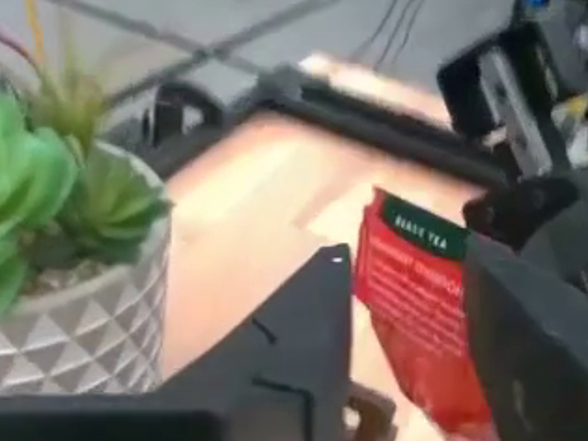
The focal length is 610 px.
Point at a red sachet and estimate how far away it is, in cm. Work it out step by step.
Location: (409, 241)
Endpoints: (402, 201), (434, 423)
Size in pixels = √((434 − 402)² + (423 − 201)²) = 224 px
Real size ≈ 5.4 cm
Depth = focal length × real size ÷ size in pixels = 610 × 5.4 ÷ 224 = 14.7 cm
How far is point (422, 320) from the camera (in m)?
0.143
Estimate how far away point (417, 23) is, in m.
3.459
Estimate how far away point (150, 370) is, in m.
0.296
